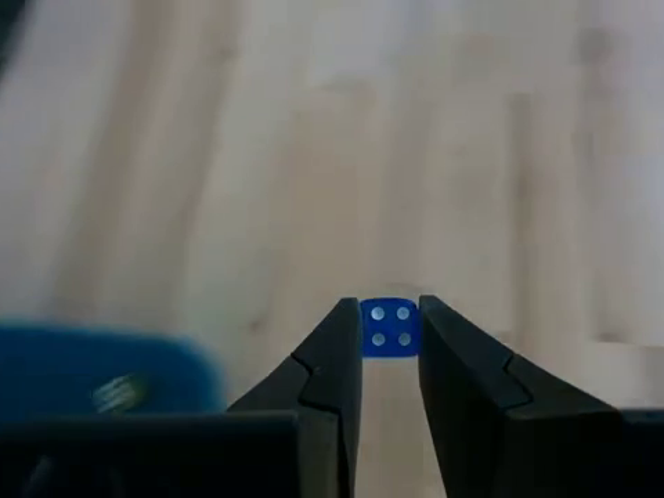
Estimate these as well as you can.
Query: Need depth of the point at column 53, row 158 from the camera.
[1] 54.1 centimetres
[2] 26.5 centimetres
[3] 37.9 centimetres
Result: 2
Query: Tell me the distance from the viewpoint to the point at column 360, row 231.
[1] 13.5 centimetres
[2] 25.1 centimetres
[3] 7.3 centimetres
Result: 2
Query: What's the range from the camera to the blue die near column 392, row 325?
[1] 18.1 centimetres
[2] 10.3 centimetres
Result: 2
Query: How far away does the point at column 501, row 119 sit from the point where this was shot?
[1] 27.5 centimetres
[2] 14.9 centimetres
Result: 1
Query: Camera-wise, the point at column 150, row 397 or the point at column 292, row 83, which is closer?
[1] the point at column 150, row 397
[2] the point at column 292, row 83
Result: 1
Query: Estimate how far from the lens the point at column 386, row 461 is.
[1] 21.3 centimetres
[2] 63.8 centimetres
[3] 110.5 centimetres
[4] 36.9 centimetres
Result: 1
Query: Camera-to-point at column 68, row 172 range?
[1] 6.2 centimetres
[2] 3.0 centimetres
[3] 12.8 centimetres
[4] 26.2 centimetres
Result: 4
